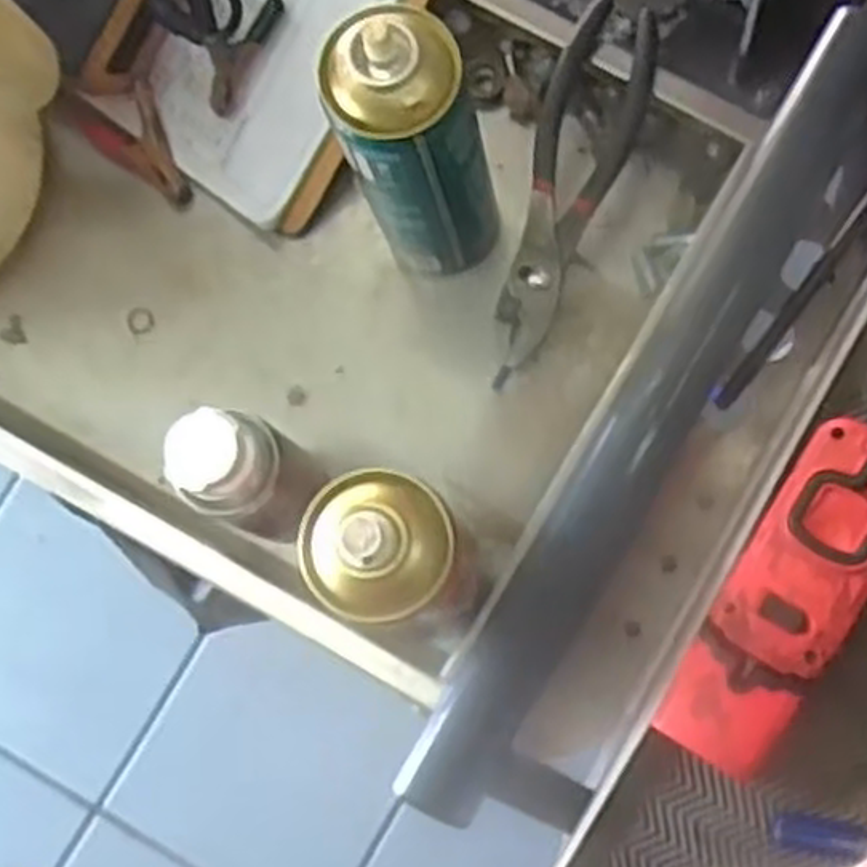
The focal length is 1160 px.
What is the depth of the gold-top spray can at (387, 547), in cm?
53.4
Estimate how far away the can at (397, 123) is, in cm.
56.5
